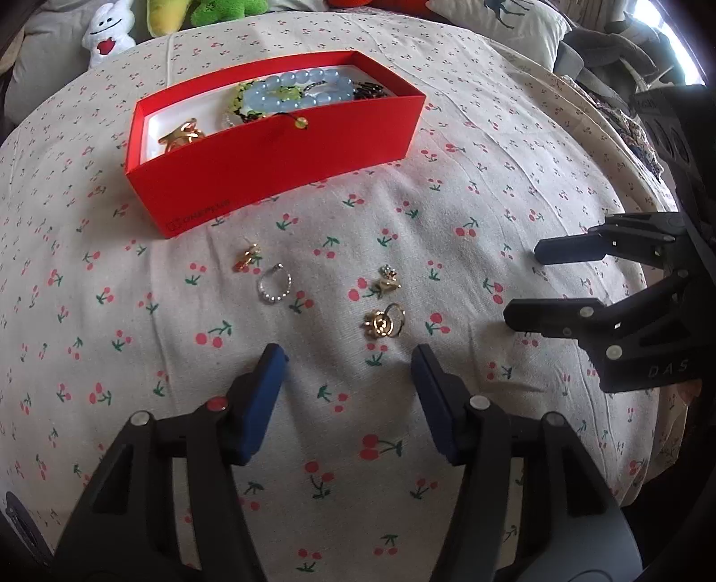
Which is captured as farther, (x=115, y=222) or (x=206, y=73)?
(x=206, y=73)

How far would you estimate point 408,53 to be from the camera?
30.7cm

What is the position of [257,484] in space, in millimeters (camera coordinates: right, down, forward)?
(-36, 83, 86)

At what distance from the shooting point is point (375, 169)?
17.7 cm

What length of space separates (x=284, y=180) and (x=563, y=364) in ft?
0.64

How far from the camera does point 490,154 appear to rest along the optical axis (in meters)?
0.20

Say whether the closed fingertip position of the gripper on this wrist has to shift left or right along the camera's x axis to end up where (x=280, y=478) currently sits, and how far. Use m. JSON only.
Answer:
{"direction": "left", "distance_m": 0.027}

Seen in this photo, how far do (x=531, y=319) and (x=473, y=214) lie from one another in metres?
0.08

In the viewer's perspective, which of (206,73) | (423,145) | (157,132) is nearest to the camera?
(157,132)

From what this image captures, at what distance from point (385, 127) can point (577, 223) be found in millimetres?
201

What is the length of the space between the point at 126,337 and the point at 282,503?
4.20 inches

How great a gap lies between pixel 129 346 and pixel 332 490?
116mm

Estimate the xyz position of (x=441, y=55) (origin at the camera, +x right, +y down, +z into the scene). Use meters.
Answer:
(0.158, -0.376, 0.321)

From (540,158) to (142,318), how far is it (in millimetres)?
371

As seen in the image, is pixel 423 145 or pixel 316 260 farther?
pixel 423 145

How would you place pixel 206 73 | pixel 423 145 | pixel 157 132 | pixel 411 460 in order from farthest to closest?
pixel 206 73 → pixel 423 145 → pixel 157 132 → pixel 411 460

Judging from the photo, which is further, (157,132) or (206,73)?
(206,73)

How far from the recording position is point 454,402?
7.6 centimetres

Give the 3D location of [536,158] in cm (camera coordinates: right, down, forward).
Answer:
(20.5, -13.3, 22.3)

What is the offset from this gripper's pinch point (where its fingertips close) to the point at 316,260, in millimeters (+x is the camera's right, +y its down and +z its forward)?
(-15, -46, 10)

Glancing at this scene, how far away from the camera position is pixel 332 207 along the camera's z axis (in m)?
0.16

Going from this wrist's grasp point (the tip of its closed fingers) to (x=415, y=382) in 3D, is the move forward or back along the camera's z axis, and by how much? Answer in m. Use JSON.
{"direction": "back", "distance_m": 0.023}

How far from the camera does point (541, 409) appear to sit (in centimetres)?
10.2

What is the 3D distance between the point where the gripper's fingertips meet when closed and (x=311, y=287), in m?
0.04

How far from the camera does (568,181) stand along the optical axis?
21.8 cm

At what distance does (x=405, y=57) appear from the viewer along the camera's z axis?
30.3 centimetres

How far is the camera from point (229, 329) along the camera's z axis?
12.0 cm
